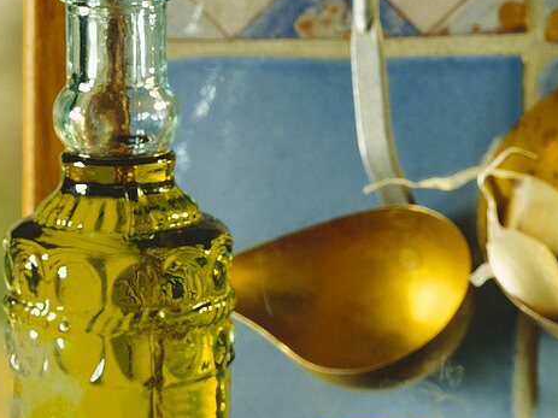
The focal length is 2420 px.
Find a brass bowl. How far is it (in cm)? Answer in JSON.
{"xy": [359, 295], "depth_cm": 90.8}
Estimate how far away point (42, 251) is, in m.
0.730
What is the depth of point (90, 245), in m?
0.724
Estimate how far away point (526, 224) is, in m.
0.880
